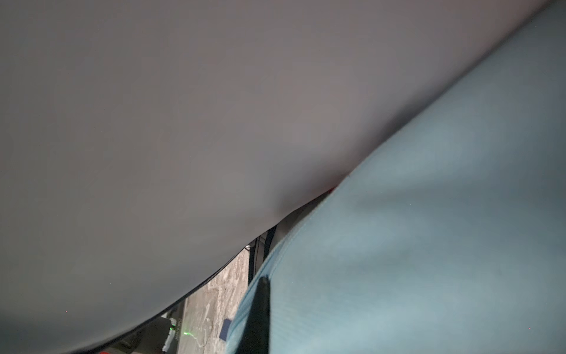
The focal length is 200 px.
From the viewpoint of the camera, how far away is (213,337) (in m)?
0.332

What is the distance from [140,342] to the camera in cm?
39.5

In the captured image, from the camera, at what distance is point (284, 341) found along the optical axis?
5.9cm

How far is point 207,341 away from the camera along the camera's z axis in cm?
33.7

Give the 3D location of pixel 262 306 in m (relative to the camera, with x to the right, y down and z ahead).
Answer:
(-0.002, 0.045, 0.071)

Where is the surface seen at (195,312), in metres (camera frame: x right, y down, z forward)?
(-0.158, 0.280, 0.424)

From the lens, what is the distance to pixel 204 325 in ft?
1.220

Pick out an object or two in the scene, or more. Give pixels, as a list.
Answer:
- pouch (429, 229)

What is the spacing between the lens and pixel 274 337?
0.204ft

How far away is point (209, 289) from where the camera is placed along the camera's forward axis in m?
0.433

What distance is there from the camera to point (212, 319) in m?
0.362
